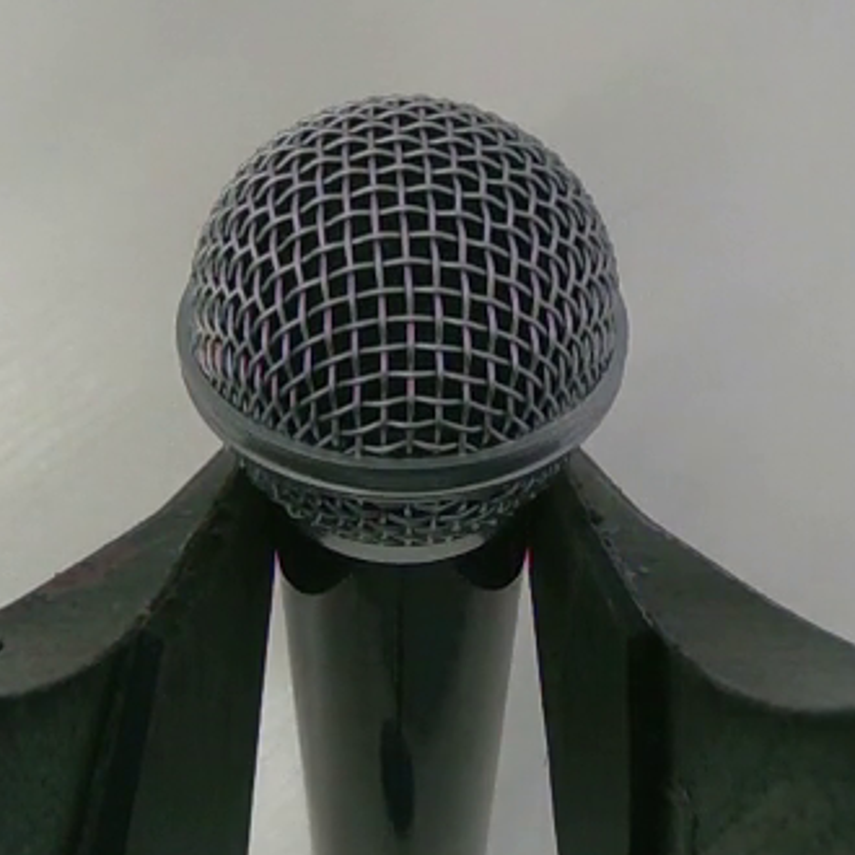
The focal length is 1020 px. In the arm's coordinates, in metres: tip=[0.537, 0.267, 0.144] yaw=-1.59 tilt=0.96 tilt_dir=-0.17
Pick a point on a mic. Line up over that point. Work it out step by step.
Mic: pixel (402, 309)
Going straight down, the gripper lands at: (409, 454)
Gap right in the picture ≈ -0.010 m
Gap up in the picture ≈ 0.017 m
Picture right, in the arm's axes = (cos(yaw), sin(yaw)) = (cos(-1.59), sin(-1.59)) = (-0.019, -1.000)
Picture up, in the arm's axes = (-sin(yaw), cos(yaw)) = (1.000, -0.019)
Move = gap right × picture right + gap up × picture up = -0.010 × (-0.019, -1.000) + 0.017 × (1.000, -0.019) = (0.017, 0.010) m
New position = tip + move = (0.537, 0.267) + (0.017, 0.010) = (0.554, 0.277) m
Length of the move = √(0.017² + 0.010²) = 0.01972 m
Already lined up (within 0.02 m)? 0.01972 < 0.02, so yes
